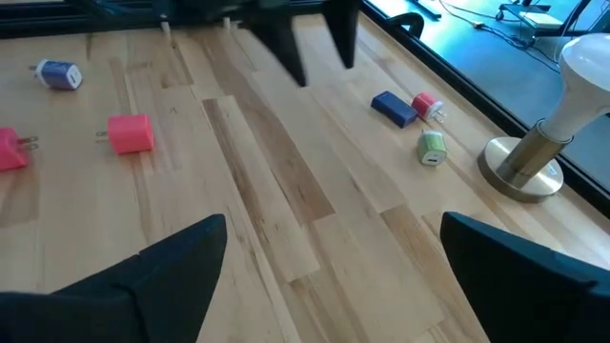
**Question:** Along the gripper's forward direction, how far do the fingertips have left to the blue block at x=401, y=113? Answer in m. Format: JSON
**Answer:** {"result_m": 0.345}

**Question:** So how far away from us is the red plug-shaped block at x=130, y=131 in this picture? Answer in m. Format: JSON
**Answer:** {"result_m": 0.332}

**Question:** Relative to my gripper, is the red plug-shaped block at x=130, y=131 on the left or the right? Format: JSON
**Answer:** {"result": "left"}

